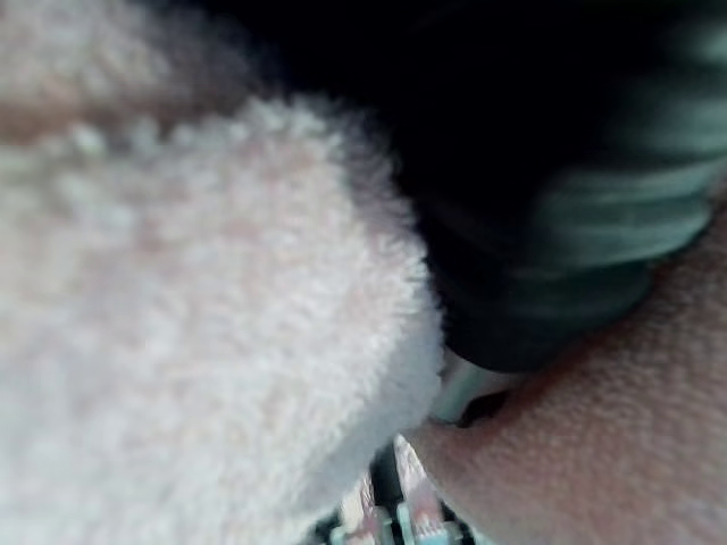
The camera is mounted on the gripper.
Q: Quick one: depth of the spot at pixel (289, 341)?
(a) 0.033m
(b) 0.061m
A: b
Q: Quick one: depth of the spot at pixel (347, 494)?
(a) 0.358m
(b) 0.136m
(c) 0.084m
(d) 0.221m
A: c
Q: Quick one: depth of the spot at pixel (224, 80)?
(a) 0.029m
(b) 0.051m
A: b
Q: Quick one: depth of the spot at pixel (619, 236)?
(a) 0.063m
(b) 0.446m
(c) 0.121m
(d) 0.232m
A: a
Q: Quick one: depth of the spot at pixel (372, 177)?
(a) 0.100m
(b) 0.070m
A: b
Q: Quick one: depth of the spot at pixel (690, 499)?
(a) 0.062m
(b) 0.035m
A: a
